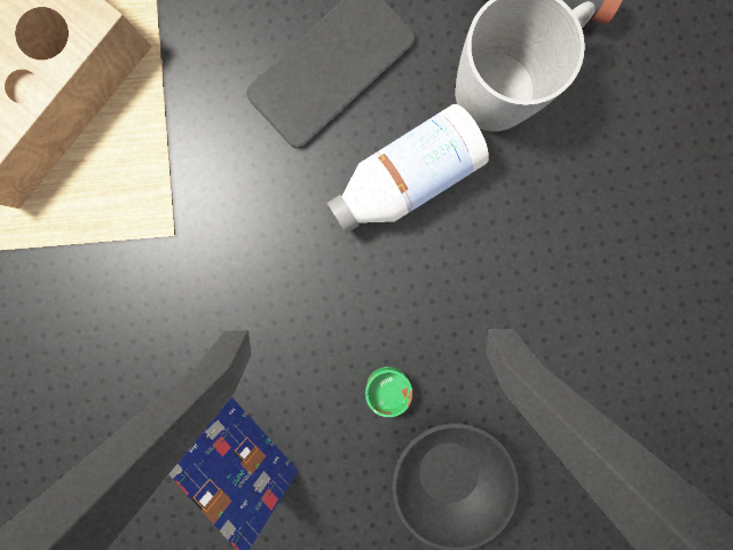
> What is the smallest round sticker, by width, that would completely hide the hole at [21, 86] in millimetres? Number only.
27
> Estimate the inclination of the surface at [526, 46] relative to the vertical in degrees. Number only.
6
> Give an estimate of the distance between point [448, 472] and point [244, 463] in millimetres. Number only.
174
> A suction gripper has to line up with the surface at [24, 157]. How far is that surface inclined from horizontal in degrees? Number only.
90
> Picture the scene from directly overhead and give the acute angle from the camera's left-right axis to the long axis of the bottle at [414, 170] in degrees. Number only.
32
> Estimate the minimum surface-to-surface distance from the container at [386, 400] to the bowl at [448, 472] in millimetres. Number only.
22
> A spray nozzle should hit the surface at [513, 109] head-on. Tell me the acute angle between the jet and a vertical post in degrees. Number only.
88
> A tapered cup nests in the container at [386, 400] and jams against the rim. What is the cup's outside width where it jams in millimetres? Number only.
36
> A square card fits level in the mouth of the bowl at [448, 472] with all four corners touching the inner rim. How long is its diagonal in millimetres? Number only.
97
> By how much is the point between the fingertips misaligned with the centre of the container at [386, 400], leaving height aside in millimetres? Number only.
77
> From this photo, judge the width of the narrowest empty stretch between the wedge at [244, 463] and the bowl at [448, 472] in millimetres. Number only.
87
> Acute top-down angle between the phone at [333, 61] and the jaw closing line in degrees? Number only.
42
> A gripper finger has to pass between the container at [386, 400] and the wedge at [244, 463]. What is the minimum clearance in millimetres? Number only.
88
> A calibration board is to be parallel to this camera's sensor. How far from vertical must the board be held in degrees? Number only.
89
